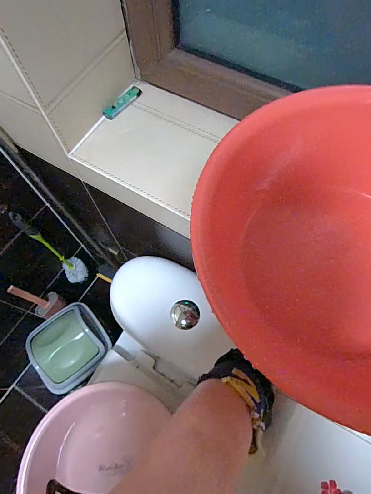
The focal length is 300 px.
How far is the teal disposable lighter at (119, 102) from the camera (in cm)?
52.3
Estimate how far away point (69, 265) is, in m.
0.919
